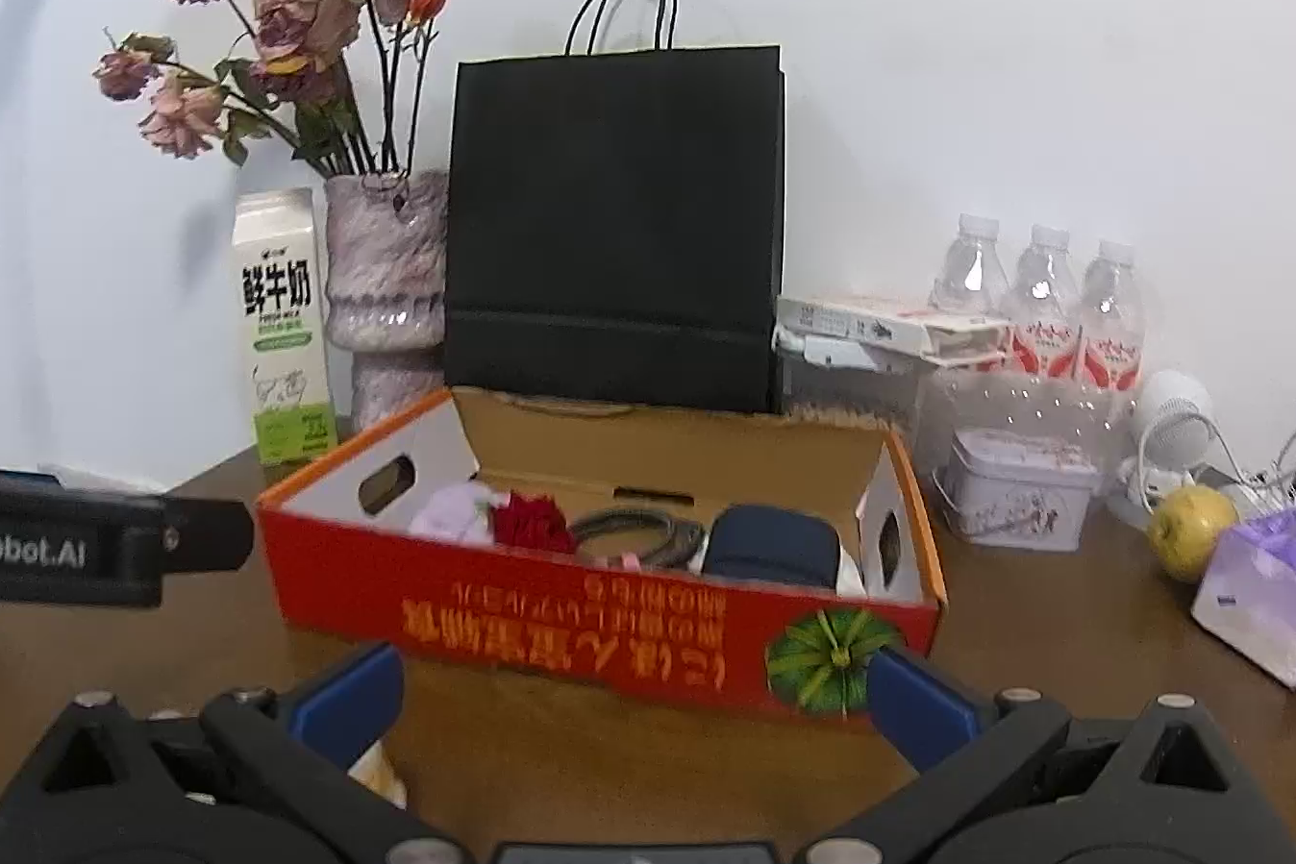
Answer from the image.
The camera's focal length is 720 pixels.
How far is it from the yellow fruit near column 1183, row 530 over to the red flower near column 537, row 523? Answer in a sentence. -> The distance from the yellow fruit near column 1183, row 530 to the red flower near column 537, row 523 is 0.419 metres.
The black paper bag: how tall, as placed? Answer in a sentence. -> The black paper bag rises 0.307 metres from the table.
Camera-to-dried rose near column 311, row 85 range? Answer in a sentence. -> The picture puts the dried rose near column 311, row 85 at a depth of 0.413 metres.
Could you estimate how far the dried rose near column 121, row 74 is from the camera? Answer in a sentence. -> The dried rose near column 121, row 74 has a depth from the camera of 0.437 metres.
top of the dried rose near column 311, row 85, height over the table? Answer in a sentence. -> The top of the dried rose near column 311, row 85 is 0.313 metres above the table.
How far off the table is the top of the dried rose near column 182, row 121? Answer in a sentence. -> The top of the dried rose near column 182, row 121 is 0.327 metres above the table.
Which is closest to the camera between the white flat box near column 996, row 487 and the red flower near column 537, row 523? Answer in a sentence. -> The nearer to the camera, of the white flat box near column 996, row 487 and the red flower near column 537, row 523, is the red flower.
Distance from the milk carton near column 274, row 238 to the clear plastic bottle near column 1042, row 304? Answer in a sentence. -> The direct distance between the clear plastic bottle near column 1042, row 304 and the milk carton near column 274, row 238 works out to 0.614 metres.
